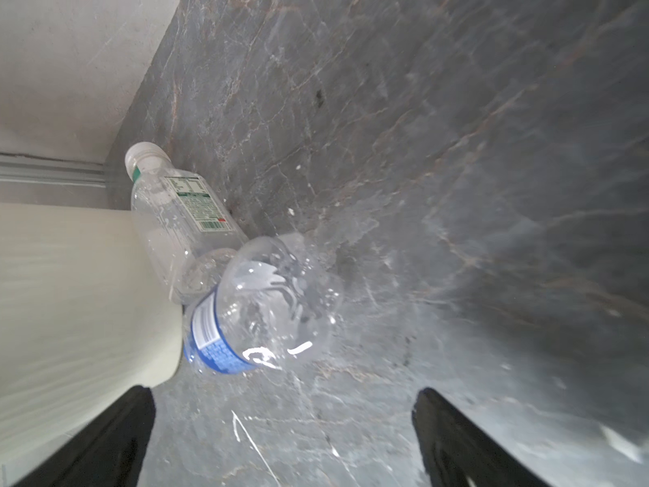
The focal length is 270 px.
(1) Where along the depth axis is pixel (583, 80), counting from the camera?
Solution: 10.0 cm
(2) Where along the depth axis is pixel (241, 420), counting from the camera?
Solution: 23.3 cm
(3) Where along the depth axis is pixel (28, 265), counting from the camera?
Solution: 19.2 cm
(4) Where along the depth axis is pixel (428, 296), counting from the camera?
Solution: 13.3 cm
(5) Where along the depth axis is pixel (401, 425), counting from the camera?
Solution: 14.5 cm
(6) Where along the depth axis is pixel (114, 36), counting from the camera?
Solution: 28.2 cm
